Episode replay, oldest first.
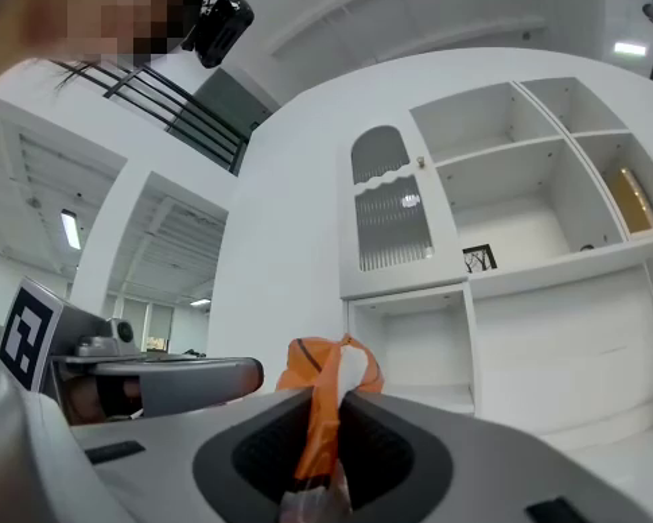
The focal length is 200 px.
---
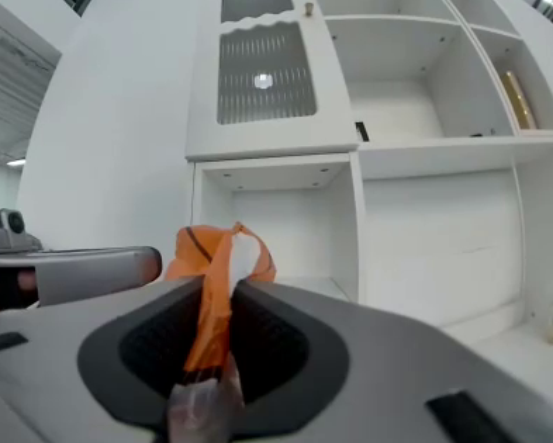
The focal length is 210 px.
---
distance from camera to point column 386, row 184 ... 22.3 inches
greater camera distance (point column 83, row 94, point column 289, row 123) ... point column 83, row 94
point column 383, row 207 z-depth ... 22.2 inches
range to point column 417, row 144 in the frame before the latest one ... 21.0 inches
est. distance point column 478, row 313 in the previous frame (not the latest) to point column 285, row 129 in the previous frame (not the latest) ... 83.6 inches
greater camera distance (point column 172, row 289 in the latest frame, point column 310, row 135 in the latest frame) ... point column 310, row 135 in the latest frame
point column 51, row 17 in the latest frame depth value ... 19.3 inches
